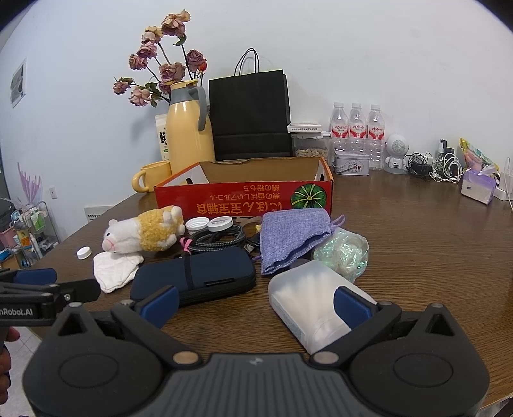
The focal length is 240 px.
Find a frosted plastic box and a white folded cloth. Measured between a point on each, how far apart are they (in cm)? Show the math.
Frosted plastic box: at (307, 302), depth ≈ 18.3 cm
White folded cloth: at (115, 269), depth ≈ 29.0 cm
Offset across the image ≈ 23.8 cm
Depth offset = 29.0 − 18.3 = 10.7 cm
Straight-line distance = √(offset across the image² + depth offset²) = √(23.8² + 10.7²) = 26.1 cm
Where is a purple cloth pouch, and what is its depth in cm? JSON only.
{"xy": [291, 237], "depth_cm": 28.7}
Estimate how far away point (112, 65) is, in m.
0.766
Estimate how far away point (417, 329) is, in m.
0.063
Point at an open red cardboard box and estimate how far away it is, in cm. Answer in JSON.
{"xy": [243, 195], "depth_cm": 40.0}
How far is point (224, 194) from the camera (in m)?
0.404
